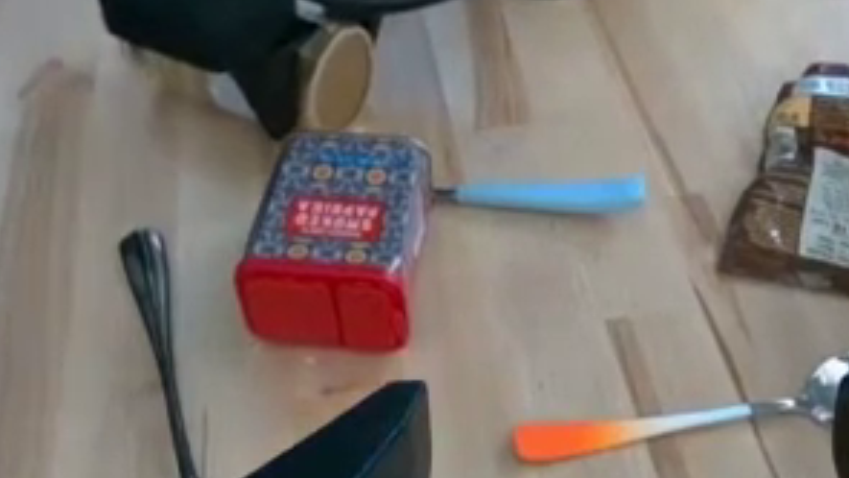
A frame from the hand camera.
If the picture were rotated 90 degrees to the left, would the brown snack packet seen at (810,237) sit above or below the red pack? -> above
If the photo is flipped horizontally, on which side of the red pack would the brown snack packet seen at (810,237) appear: right or left? -> left
